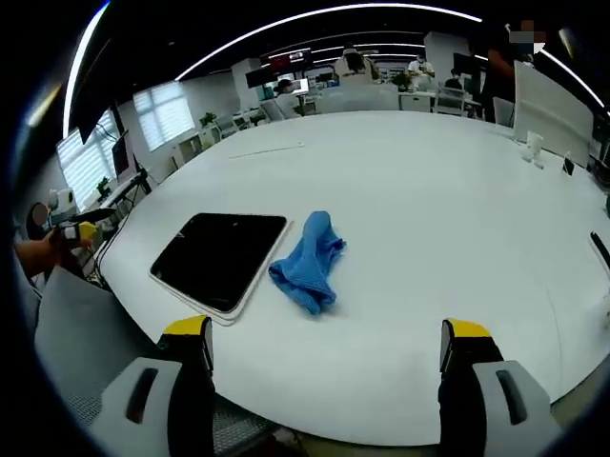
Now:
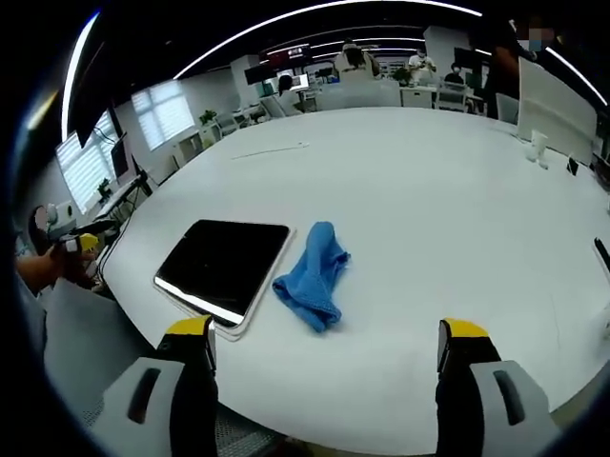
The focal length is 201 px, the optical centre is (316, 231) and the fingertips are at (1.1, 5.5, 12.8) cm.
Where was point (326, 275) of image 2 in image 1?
[321, 259]
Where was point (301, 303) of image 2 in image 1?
[296, 284]
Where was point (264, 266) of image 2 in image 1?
[260, 254]
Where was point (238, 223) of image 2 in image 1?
[237, 215]
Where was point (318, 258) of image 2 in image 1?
[314, 244]
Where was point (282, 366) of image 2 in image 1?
[276, 349]
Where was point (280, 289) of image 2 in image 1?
[276, 274]
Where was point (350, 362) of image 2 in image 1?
[345, 345]
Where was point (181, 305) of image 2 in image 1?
[176, 292]
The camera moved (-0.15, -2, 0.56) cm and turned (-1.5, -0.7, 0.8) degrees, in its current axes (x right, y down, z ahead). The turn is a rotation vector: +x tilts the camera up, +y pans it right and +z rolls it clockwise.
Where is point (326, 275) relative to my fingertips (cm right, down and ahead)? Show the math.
In image 1: (321, 259)
Lens distortion: too large to triangulate
Depth by eye ~ 20.3 cm
Right of the camera ~ 1.0 cm
Down from the camera ~ 4.6 cm
From the fingertips = (right, down, depth) - fingertips = (1.0, 4.6, 20.3) - (1.1, 5.5, 12.8) = (-0.1, -0.9, 7.5) cm
If I closed now, would that point be between the fingertips? no
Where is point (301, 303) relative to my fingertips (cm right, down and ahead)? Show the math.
In image 1: (296, 284)
Lens distortion: too large to triangulate
Depth by eye ~ 16.9 cm
Right of the camera ~ -1.3 cm
Down from the camera ~ 6.4 cm
From the fingertips = (right, down, depth) - fingertips = (-1.3, 6.4, 16.9) - (1.1, 5.5, 12.8) = (-2.4, 0.9, 4.1) cm
If I closed now, would that point be between the fingertips? no
